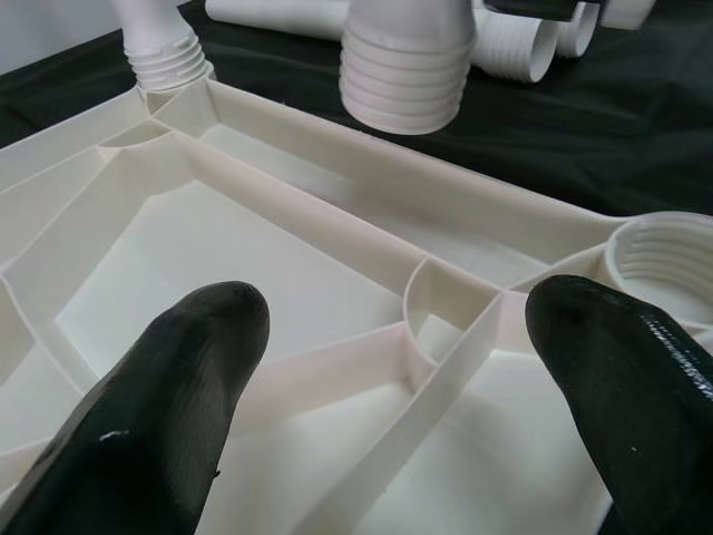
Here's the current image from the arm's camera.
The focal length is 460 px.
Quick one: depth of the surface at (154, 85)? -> 27.8 cm
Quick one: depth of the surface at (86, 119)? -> 25.8 cm
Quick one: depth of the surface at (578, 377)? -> 8.5 cm
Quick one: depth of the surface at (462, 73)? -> 16.8 cm
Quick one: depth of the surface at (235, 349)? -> 8.3 cm
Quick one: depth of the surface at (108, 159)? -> 24.0 cm
